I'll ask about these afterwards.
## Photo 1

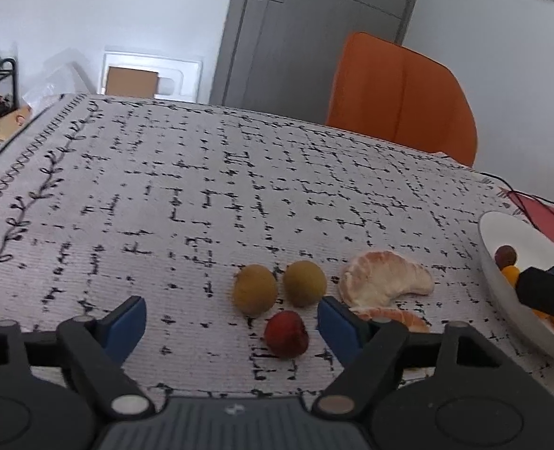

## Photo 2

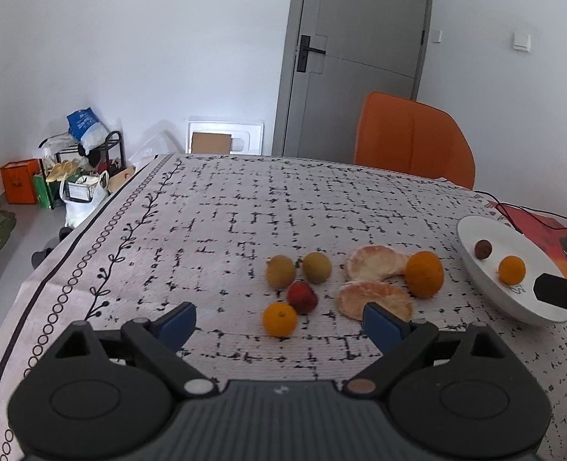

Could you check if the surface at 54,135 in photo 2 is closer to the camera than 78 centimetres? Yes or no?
No
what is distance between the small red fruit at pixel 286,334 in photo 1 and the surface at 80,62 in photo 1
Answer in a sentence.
Measured in 3D, the distance from the small red fruit at pixel 286,334 in photo 1 to the surface at 80,62 in photo 1 is 165.8 centimetres.
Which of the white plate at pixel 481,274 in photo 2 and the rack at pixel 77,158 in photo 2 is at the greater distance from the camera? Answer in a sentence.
Of the white plate at pixel 481,274 in photo 2 and the rack at pixel 77,158 in photo 2, the more distant from the viewpoint is the rack.
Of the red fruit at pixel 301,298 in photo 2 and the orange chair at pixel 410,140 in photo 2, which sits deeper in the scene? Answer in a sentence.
In terms of distance to the camera, between the red fruit at pixel 301,298 in photo 2 and the orange chair at pixel 410,140 in photo 2 the larger belongs to the orange chair.
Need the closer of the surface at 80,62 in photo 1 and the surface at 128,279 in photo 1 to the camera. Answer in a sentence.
Depth-wise, of the surface at 80,62 in photo 1 and the surface at 128,279 in photo 1, the nearer is the surface at 128,279 in photo 1.
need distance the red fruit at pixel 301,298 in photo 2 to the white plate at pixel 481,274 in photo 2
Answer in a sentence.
As the crow flies, the red fruit at pixel 301,298 in photo 2 to the white plate at pixel 481,274 in photo 2 is 18.3 centimetres.
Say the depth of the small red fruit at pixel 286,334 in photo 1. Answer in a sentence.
Relative to the camera, the small red fruit at pixel 286,334 in photo 1 sits at a depth of 16.7 centimetres.
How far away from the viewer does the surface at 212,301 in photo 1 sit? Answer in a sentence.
Seen from the camera, the surface at 212,301 in photo 1 lies at a depth of 18.9 centimetres.
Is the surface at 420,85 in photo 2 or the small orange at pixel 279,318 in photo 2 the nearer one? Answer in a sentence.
Between the small orange at pixel 279,318 in photo 2 and the surface at 420,85 in photo 2, the nearer to the camera turns out to be the small orange at pixel 279,318 in photo 2.
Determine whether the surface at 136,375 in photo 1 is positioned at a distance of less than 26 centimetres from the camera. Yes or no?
Yes
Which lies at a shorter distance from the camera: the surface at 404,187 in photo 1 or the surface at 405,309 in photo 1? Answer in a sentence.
Between the surface at 404,187 in photo 1 and the surface at 405,309 in photo 1, the one closer to the camera is the surface at 405,309 in photo 1.
